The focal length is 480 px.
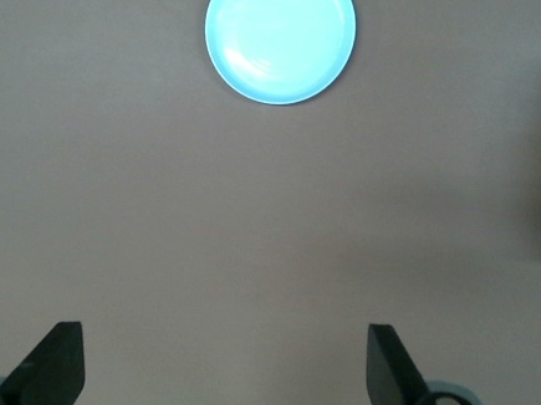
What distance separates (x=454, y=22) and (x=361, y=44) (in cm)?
11.5

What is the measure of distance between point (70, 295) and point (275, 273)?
0.297m

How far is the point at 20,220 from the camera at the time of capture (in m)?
0.674

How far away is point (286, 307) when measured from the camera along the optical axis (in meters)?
0.667

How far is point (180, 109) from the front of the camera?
628mm

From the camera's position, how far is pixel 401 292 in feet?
2.137

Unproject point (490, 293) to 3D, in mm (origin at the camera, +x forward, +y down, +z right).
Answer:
(643, 118, 286)

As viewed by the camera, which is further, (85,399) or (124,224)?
(85,399)

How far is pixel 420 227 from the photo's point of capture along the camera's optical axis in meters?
0.633

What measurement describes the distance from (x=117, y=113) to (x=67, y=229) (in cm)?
17.9

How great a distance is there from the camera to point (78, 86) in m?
0.632

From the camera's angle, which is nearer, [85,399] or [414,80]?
[414,80]

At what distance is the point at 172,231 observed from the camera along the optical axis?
2.165ft

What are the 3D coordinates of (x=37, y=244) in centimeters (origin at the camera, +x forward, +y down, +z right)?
(67.8, 5.9, -33.1)

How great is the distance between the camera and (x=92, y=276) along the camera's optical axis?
681 millimetres

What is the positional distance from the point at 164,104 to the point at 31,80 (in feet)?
0.622

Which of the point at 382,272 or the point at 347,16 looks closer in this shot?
the point at 347,16

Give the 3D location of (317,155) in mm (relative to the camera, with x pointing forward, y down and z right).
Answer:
(625, -61, 61)

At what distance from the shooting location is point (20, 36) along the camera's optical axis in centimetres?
62.5

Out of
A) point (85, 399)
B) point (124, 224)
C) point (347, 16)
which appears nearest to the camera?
point (347, 16)

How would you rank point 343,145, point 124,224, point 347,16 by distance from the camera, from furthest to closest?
point 124,224, point 343,145, point 347,16

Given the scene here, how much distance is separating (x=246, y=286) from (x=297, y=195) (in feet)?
0.472

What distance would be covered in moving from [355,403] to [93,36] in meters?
0.611
